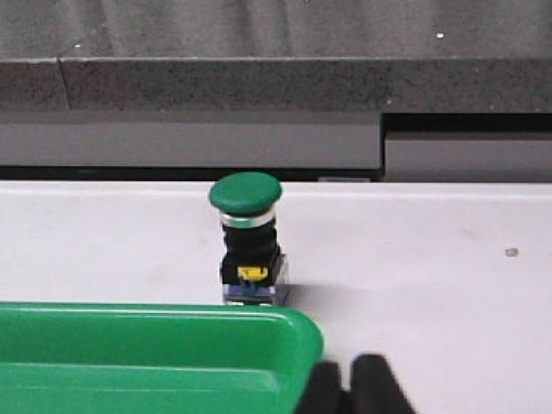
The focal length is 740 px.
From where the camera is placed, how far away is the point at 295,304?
1.405 feet

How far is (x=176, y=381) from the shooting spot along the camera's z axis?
37.9 cm

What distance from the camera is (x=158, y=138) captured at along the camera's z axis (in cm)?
57.1

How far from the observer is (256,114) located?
0.537 meters

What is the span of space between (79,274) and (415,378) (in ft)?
0.736

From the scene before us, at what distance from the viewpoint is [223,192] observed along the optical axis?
389 mm

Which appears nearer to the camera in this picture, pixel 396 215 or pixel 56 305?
pixel 56 305

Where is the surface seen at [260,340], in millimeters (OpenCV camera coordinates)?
(-7, 67, 377)

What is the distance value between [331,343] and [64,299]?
16.5cm

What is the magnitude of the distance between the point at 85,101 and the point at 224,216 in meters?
0.210

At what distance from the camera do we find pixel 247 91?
52.4 centimetres

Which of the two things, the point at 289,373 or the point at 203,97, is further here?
the point at 203,97

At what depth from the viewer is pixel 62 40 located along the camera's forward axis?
57.6cm

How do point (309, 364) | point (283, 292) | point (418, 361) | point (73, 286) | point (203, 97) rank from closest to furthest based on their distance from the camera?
point (309, 364) < point (418, 361) < point (283, 292) < point (73, 286) < point (203, 97)

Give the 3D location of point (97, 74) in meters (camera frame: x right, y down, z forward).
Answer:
(-0.124, -0.092, 0.536)

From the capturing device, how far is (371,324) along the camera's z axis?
1.333 feet

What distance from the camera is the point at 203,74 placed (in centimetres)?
52.3

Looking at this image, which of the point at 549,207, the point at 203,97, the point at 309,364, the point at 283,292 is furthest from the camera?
the point at 203,97

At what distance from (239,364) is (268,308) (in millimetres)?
32

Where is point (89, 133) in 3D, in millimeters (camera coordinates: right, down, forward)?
(-139, -55, 577)

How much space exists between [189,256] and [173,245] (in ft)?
0.061

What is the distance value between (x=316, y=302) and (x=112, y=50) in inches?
9.78

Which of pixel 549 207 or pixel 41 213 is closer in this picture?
pixel 549 207
